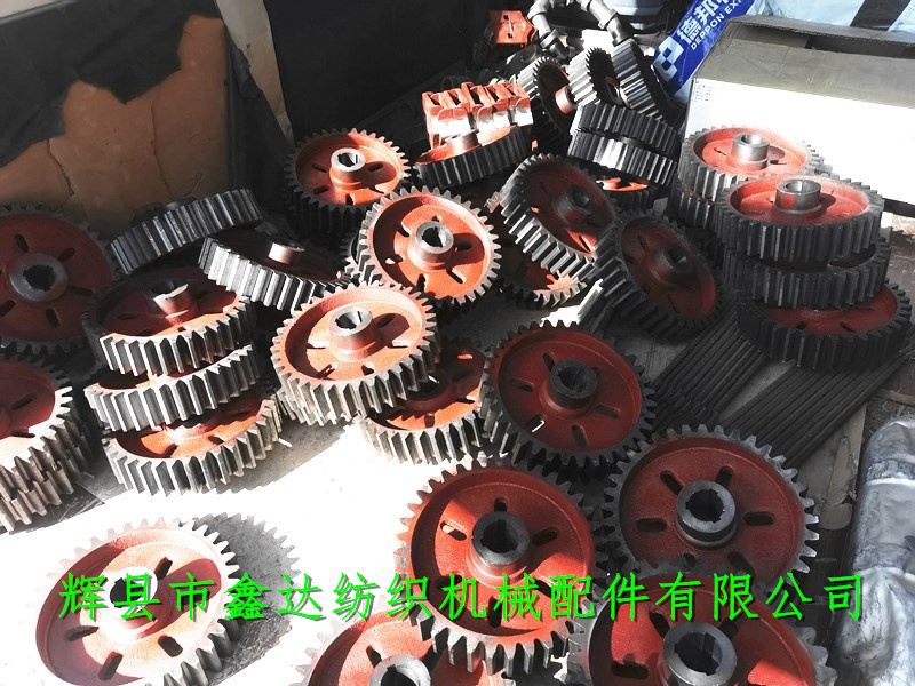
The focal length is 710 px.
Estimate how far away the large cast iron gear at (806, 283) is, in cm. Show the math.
Edges: (723, 276), (889, 263)
Real span ≈ 25.1 cm
Apparent span = √((889 − 723)² + (276 − 263)²) = 167 px
Depth = focal length × real span ÷ apparent span = 710 × 25.1 ÷ 167 = 106.7 cm
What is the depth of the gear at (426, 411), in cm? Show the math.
Edges: (358, 423), (482, 423)
Real span ≈ 17.5 cm
Apparent span = 482 − 358 = 124 px
Depth = focal length × real span ÷ apparent span = 710 × 17.5 ÷ 124 = 100.2 cm
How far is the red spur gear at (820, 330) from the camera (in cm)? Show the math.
Edges: (740, 330), (911, 309)
Real span ≈ 25.8 cm
Apparent span = √((911 − 740)² + (330 − 309)²) = 172 px
Depth = focal length × real span ÷ apparent span = 710 × 25.8 ÷ 172 = 106.5 cm
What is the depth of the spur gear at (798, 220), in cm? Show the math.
Edges: (714, 218), (880, 217)
Real span ≈ 25.3 cm
Apparent span = √((880 − 714)² + (218 − 217)²) = 166 px
Depth = focal length × real span ÷ apparent span = 710 × 25.3 ÷ 166 = 108.2 cm
